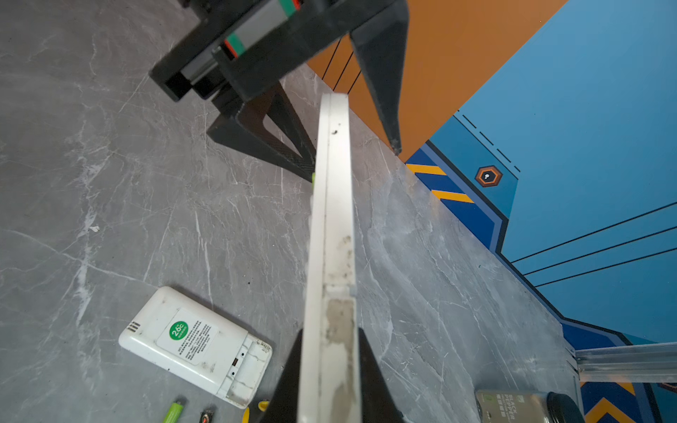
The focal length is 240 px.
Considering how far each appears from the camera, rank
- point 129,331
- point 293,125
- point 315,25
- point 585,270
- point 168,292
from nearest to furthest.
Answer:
point 315,25, point 293,125, point 129,331, point 168,292, point 585,270

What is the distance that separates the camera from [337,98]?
4.90 inches

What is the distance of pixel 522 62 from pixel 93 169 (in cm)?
61.0

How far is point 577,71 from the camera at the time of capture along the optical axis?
1.156 feet

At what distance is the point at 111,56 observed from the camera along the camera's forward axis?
1.137 feet

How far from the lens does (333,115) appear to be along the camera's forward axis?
0.379 ft

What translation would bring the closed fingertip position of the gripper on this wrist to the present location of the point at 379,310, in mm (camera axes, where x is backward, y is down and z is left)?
(-252, 94, -73)

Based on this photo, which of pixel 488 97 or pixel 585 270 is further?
pixel 585 270

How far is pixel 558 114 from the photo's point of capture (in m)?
0.386

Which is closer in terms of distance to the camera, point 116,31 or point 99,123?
point 99,123

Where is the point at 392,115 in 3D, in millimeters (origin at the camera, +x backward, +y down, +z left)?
(-116, -41, -30)

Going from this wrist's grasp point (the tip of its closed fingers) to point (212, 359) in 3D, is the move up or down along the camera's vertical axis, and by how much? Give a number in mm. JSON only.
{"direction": "down", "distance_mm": 84}

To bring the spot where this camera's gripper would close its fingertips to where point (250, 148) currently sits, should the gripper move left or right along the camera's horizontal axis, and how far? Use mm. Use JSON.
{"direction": "left", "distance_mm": 40}

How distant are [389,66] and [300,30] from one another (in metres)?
0.036

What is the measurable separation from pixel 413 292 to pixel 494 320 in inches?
7.67

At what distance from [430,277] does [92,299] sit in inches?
17.67

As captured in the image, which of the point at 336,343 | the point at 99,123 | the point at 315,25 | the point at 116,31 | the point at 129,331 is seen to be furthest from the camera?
the point at 116,31

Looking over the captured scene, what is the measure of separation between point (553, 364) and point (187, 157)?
2.422 ft

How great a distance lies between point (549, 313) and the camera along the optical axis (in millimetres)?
545

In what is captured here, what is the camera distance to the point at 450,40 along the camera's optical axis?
412 mm

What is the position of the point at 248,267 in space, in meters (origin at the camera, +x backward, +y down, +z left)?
(-0.292, 0.072, 0.101)

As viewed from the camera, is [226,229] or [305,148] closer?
[305,148]

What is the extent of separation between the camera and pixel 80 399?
18.7 centimetres

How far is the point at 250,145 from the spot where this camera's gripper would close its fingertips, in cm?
9.2

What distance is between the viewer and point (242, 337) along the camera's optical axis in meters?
0.241

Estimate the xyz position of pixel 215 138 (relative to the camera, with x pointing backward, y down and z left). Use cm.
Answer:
(-11.5, -3.0, 5.6)

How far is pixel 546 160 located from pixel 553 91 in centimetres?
10.9
